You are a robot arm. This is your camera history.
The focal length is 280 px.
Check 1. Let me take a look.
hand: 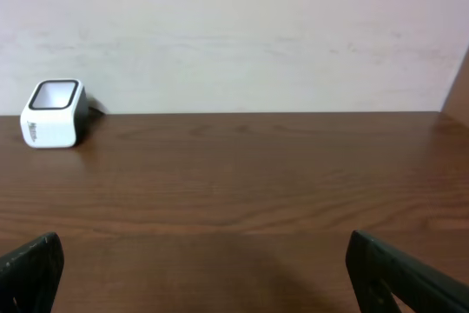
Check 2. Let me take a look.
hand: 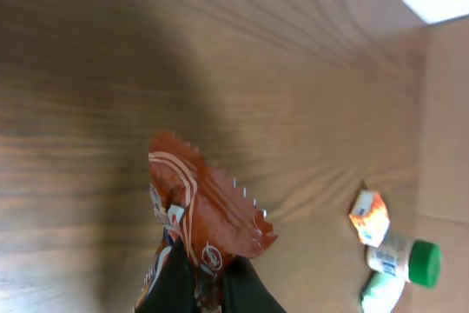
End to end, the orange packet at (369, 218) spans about 8.3 centimeters.
